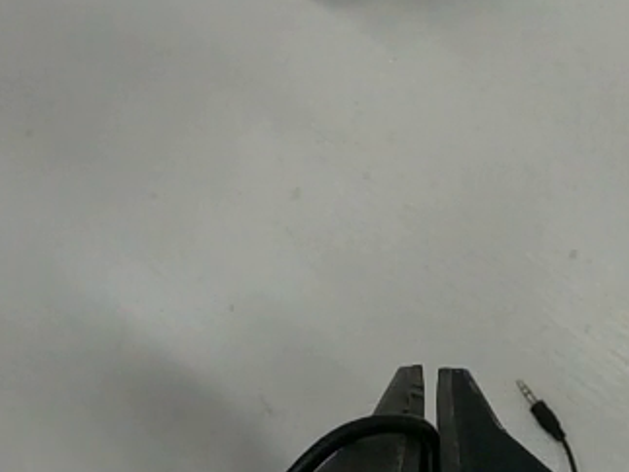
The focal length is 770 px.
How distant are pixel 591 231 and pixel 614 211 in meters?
0.015

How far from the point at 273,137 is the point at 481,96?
11.1 centimetres

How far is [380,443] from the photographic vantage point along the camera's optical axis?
100 millimetres

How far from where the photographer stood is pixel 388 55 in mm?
404

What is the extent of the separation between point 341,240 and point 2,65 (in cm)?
22.7

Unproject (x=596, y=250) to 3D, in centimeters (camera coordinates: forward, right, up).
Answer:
(35.4, 13.6, -0.7)

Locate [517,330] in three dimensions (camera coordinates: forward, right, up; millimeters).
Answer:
(358, 97, -45)

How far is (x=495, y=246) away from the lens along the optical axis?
36.9cm

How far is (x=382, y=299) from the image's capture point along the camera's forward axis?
0.379 metres

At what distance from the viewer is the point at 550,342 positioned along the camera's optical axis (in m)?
0.352

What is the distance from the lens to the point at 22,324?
0.432 meters

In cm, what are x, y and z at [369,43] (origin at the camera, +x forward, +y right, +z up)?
(40.9, 3.0, 10.1)

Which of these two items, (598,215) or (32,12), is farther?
(32,12)

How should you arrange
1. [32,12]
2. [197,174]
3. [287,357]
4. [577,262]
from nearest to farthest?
1. [577,262]
2. [287,357]
3. [197,174]
4. [32,12]

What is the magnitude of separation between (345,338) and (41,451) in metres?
0.169

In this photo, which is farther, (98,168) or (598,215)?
(98,168)

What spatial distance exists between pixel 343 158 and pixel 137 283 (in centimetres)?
12.6

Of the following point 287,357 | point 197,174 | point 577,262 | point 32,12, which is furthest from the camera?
point 32,12

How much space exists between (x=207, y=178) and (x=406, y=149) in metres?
0.107

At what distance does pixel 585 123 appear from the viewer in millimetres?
368

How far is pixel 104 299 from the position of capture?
42.2cm

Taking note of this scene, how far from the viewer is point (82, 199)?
1.434ft

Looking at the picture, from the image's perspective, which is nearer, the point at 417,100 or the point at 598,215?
the point at 598,215
